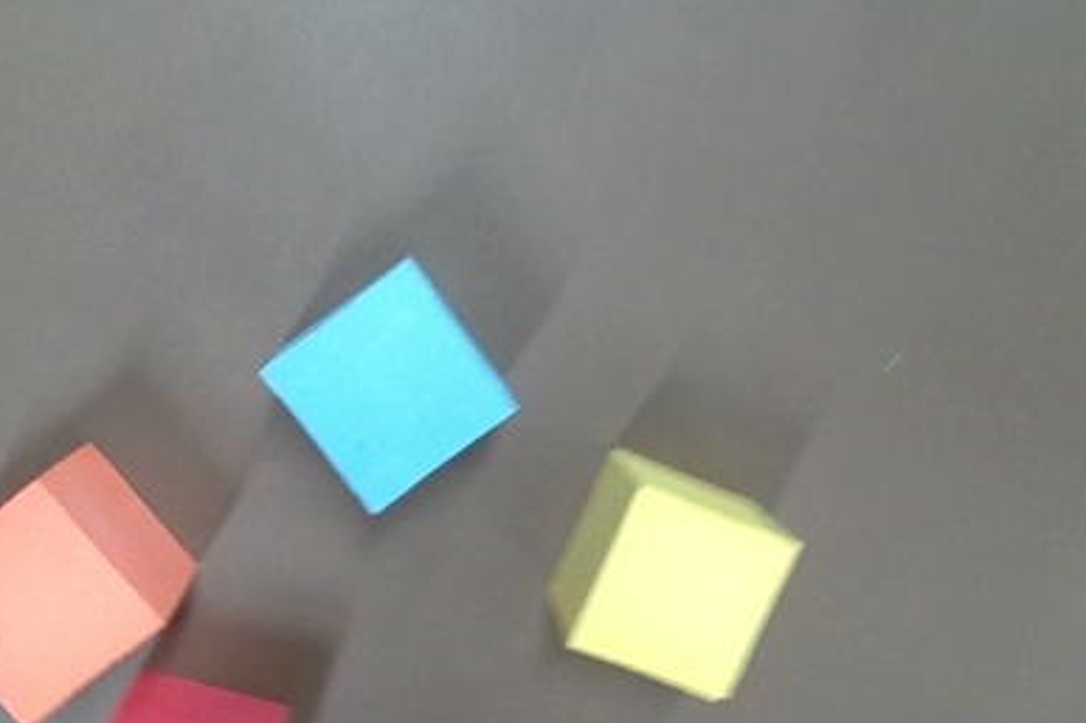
[request] In a copy of this image mirrored left-to-right, is the orange block @ (74, 572) to the right or left of the blue block @ (392, 389)?
[reply] right
[request] If something is placed just right of the yellow block @ (673, 572) in the picture, is it on the side of the yellow block @ (673, 572) that faces the blue block @ (392, 389)?
[reply] no
[request] To crop the orange block @ (74, 572) out of this picture while leaving the yellow block @ (673, 572) in, which edge, left or right, should the crop come from?
[reply] left
